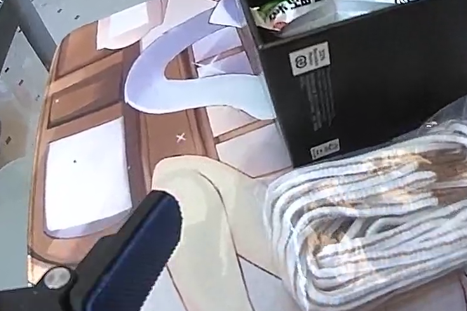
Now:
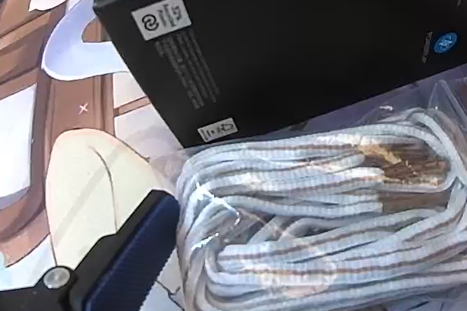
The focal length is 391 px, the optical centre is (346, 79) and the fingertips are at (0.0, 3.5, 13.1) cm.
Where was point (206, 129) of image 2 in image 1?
[316, 148]
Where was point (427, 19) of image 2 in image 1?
out of view
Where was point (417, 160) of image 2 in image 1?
[458, 161]
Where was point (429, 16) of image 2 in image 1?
out of view
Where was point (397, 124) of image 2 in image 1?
[441, 133]
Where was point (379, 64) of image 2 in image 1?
[447, 90]
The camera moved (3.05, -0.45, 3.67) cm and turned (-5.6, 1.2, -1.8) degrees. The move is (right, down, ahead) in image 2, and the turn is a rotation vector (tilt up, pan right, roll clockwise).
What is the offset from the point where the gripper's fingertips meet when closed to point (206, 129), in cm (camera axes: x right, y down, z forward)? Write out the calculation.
Match in image 1: (316, 148)
Lens distortion: small
With the camera's turn undone = (316, 148) rotated by (5.6, -1.2, 1.8) degrees = (307, 108)
Disparity in x = 307 − 206 = 101 px
Pixels from centre = 307 − 346 = -39 px
Depth = (focal length × move right − pixels from centre × move ahead) / disparity = (391 × 3.05 − (-39) × 3.67) / 101 = (1192.55 − (-143.13)) / 101 = 1335.68 / 101 = 13.2 cm
Right of the camera ≈ -5.0 cm
Down from the camera ≈ 1.8 cm
From the fingertips = (right, down, depth) − fingertips = (-5.0, 1.8, 13.2) − (0.0, 3.5, 13.1) = (-5.0, -1.7, 0.1) cm
Would closing now pinch that exact spot? maybe
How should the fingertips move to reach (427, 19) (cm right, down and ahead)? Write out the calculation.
Match in image 1: out of view, so can't triangulate
Depth ≈ 12.6 cm
Right of the camera = (x − centre x) × depth / focal length = (427 − 346) × 12.6 / 391 = 2.6 cm
Down from the camera = (y − centre y) × depth / focal length = (19 − 79) × 12.6 / 391 = -1.9 cm
From the fingertips = (right, down, depth) − fingertips = (2.6, -1.9, 12.6) − (0.0, 3.5, 13.1) = (2.6, -5.4, -0.5) cm
Would closing now pinch that exact spot? no
